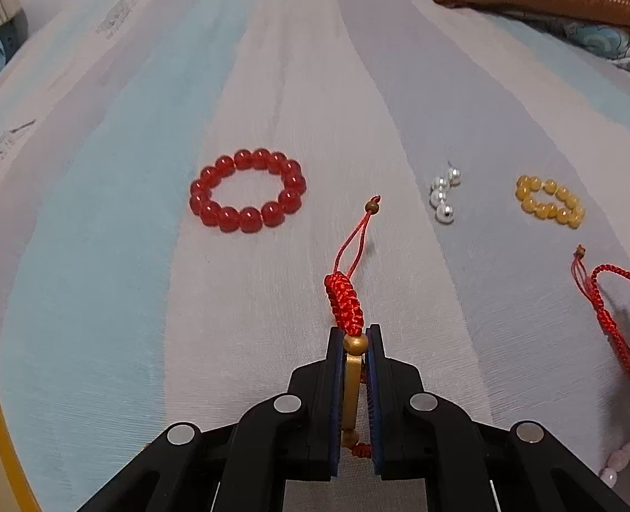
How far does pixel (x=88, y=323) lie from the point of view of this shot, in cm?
16.7 centimeters
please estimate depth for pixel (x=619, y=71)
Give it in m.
0.396 meters
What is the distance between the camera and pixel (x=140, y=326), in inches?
6.5 inches
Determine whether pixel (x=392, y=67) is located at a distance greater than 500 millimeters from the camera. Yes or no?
No
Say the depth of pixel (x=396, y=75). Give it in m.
0.307 meters
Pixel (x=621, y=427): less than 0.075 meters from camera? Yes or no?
No
